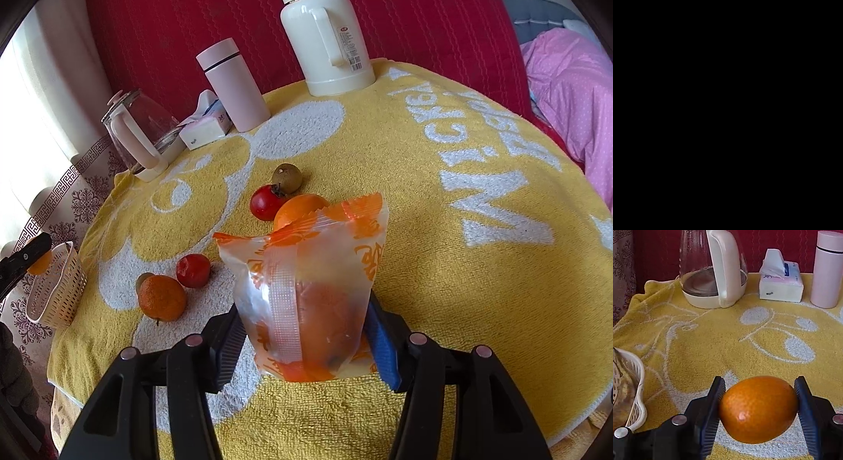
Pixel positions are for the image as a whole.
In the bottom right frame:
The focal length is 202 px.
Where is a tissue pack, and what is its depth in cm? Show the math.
Position in the image: (780, 280)
Endpoints: (760, 273), (801, 277)
Size in the image = sqrt((801 - 760)^2 + (277 - 273)^2) = 41 px
Real size: about 9.0 cm
Distance = focal length * real size / size in the image = 202 * 9.0 / 41 = 44.3 cm
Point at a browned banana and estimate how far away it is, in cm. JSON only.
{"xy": [623, 401], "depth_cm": 18.4}
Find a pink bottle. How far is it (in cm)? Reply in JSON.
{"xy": [828, 269], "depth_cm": 37.0}
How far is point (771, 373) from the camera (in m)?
0.28
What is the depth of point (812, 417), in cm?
7.9
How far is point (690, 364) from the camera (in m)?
0.28
